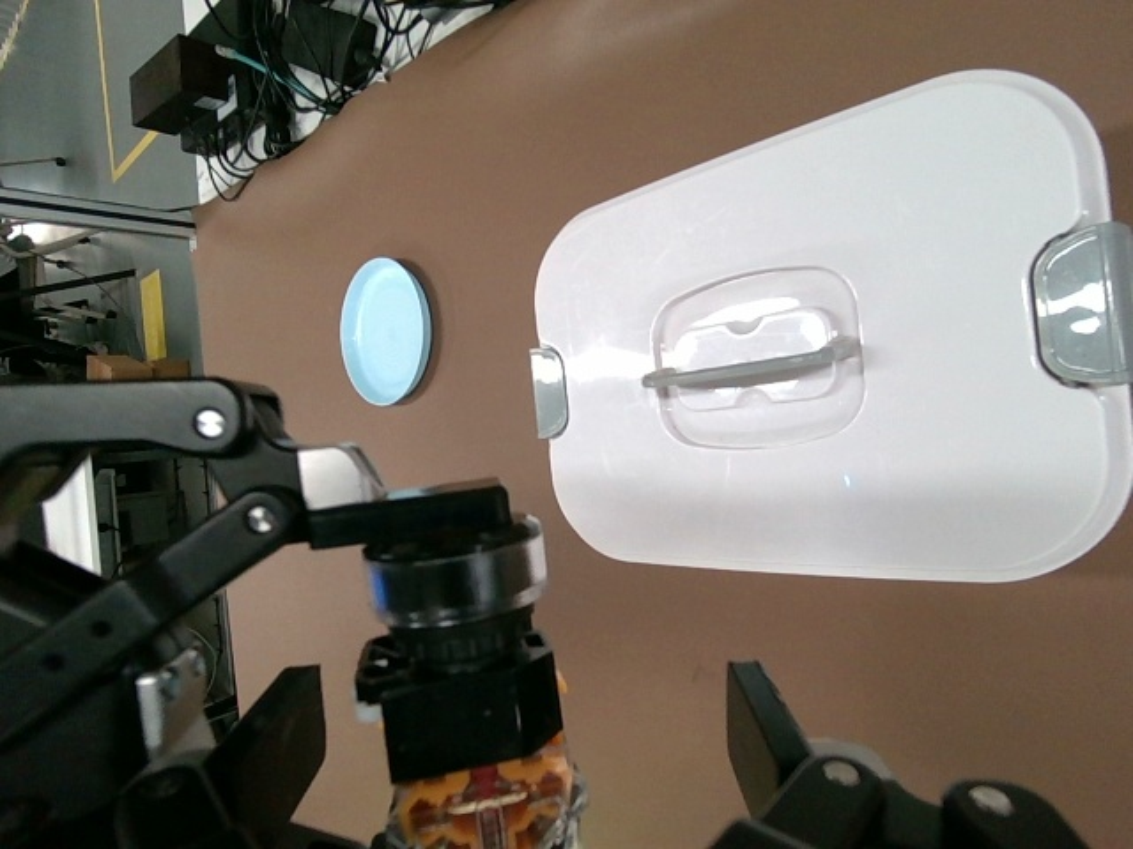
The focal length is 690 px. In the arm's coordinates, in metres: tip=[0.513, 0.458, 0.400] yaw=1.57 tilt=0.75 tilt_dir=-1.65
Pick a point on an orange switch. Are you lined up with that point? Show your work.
Orange switch: pixel (466, 708)
Where the gripper would land if lowered straight down: (880, 519)
Error right in the image ≈ 0.033 m (measured in the arm's xy plane; from this camera angle, the point appears left of the landing spot)
Error up in the image ≈ 0.019 m (measured in the arm's xy plane; from this camera angle, the point appears below the landing spot)
Image right, in the arm's axes = (cos(yaw), sin(yaw)) = (cos(1.57), sin(1.57)) = (0.001, 1.000)
Image up, in the arm's axes = (-sin(yaw), cos(yaw)) = (-1.000, 0.001)
Move = error right × image right + error up × image up = 0.033 × (0.001, 1.000) + 0.019 × (-1.000, 0.001) = (-0.019, 0.033) m
Target = tip + move = (0.513, 0.458) + (-0.019, 0.033) = (0.494, 0.491) m
Length of the move = √((-0.019)² + 0.033²) = 0.038 m
Lined up (within 0.02 m)? 0.038 ≥ 0.02, so no
